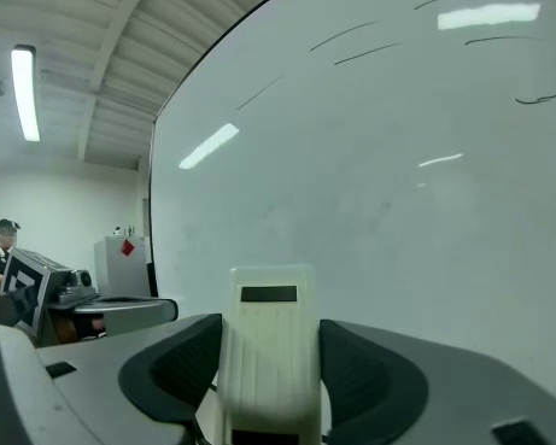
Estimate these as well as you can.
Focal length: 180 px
Q: Along the viewing direction, how far away is the cream eraser at pixel <273, 367>? Use cm.
A: The camera sees the cream eraser at pixel <273, 367> at a depth of 7.7 cm.
Q: How far is the surface at <211, 101> away from the cream eraser at pixel <273, 367>? Use cm.
A: The real-world distance between the surface at <211, 101> and the cream eraser at pixel <273, 367> is approximately 46.8 cm.
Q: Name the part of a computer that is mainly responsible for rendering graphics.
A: The GPU, or graphics card
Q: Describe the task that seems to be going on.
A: The gripper seems to be wiping marks off a whiteboard with an eraser.
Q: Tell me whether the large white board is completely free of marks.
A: No, there are several dark marks on it.
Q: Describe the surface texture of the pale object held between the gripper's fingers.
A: It has raised ridges running lengthwise along its surface.
